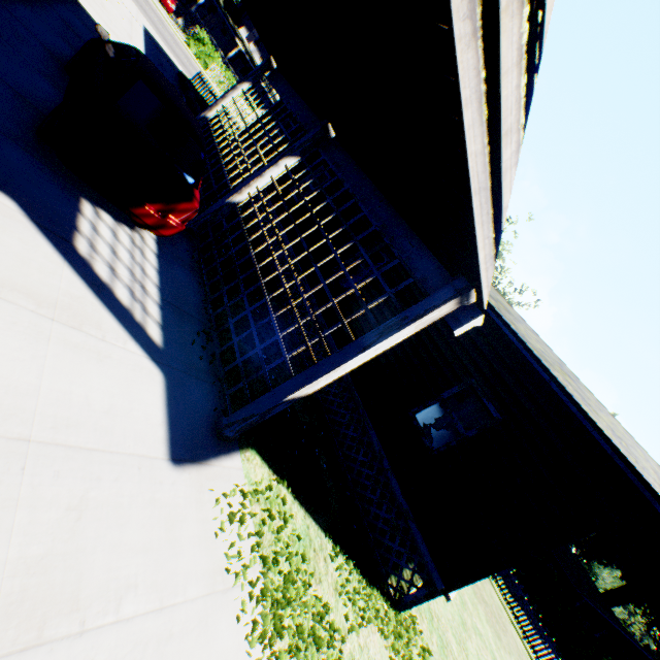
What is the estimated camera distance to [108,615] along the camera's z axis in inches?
91.7

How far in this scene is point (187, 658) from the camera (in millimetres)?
2621

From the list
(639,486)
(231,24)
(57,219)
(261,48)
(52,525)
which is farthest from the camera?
(261,48)

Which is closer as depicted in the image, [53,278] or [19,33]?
[53,278]

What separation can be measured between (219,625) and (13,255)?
157 inches

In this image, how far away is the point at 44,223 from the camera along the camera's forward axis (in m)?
3.76

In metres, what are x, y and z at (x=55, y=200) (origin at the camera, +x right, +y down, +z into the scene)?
(-3.42, -1.61, 4.10)

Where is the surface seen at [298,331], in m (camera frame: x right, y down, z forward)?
(-0.95, 0.05, 9.94)

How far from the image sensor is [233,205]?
7.08 meters

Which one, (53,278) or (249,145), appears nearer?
(53,278)

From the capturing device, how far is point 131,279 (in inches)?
180

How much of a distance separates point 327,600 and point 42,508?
3743 millimetres

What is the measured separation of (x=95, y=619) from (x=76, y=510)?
725 mm

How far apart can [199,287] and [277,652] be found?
212 inches

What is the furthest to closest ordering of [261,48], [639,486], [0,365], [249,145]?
[261,48]
[249,145]
[639,486]
[0,365]

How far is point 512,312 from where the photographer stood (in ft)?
32.1

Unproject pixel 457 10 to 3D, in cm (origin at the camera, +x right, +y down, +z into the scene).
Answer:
(60, -149, 154)

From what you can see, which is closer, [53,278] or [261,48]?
[53,278]

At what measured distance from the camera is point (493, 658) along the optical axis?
10047 mm

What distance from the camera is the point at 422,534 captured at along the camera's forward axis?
6.32m

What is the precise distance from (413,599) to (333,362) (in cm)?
505

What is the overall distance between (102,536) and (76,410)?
1068 mm

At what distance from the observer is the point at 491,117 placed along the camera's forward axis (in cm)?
202
